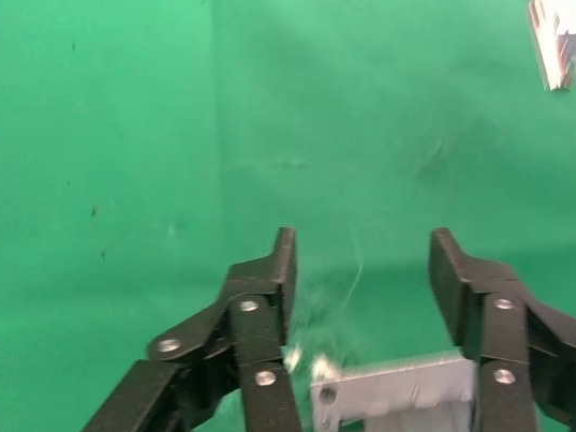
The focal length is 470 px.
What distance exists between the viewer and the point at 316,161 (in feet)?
0.911

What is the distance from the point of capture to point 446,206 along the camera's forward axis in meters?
0.266

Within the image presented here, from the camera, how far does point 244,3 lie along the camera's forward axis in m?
0.310

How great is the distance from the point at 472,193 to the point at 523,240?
40mm

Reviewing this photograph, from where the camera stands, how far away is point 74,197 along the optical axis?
275mm

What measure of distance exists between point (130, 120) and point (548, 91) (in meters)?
0.259

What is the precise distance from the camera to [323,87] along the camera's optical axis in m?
0.291

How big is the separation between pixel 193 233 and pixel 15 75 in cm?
14.6

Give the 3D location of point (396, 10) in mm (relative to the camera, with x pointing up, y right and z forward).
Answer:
(135, 72, 305)

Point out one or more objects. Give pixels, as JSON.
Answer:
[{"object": "bracket", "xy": [398, 397]}]

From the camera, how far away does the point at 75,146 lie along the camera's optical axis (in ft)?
0.931

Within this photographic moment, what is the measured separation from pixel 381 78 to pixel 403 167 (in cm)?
6.0

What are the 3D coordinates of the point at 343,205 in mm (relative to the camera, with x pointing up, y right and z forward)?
(6, 33, 269)

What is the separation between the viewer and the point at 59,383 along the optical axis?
9.64 inches

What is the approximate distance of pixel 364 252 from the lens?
260 millimetres
